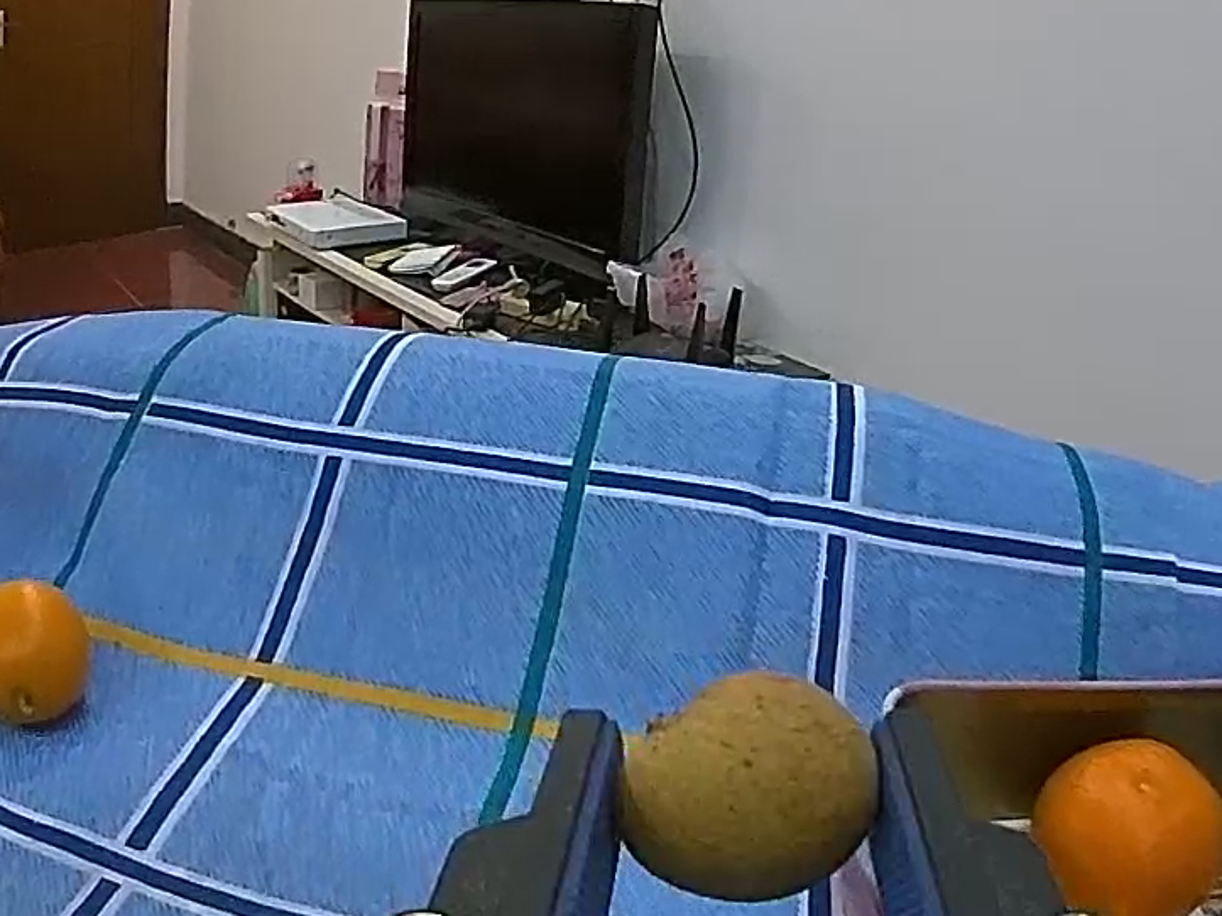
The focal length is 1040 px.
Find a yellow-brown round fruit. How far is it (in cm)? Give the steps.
Position in the image: (746, 793)
Endpoints: (622, 787), (876, 787)
Apparent size = 876 - 622 = 254 px
Actual size ≈ 2.7 cm
Distance from the camera = focal length * actual size / apparent size = 1040 * 2.7 / 254 = 11.1 cm
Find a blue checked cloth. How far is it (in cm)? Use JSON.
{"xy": [455, 541], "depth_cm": 29.6}
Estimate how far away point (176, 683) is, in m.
0.254
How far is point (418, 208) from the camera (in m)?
2.150
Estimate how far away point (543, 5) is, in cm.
173.2
